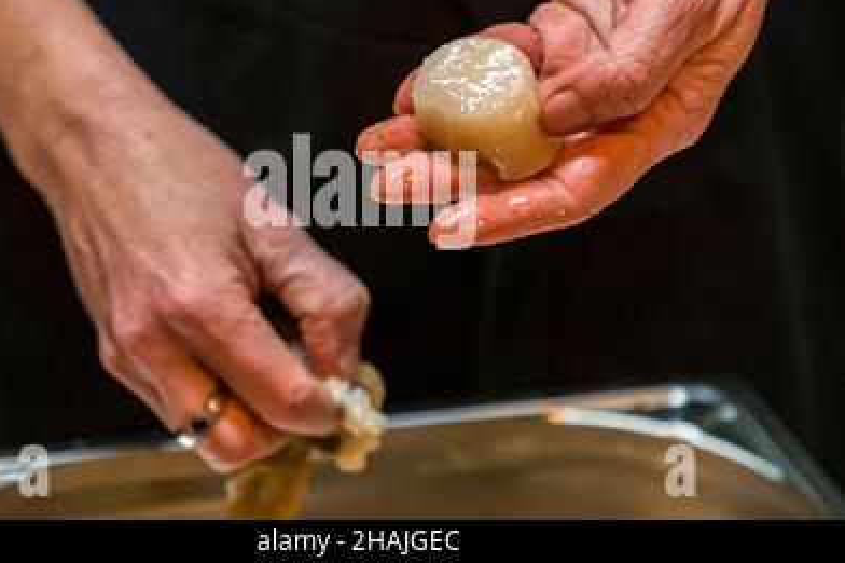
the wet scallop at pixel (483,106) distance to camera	72 centimetres
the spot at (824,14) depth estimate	96 centimetres
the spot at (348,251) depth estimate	85 centimetres
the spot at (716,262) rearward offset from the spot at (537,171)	25 centimetres
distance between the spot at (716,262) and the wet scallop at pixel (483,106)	28 centimetres
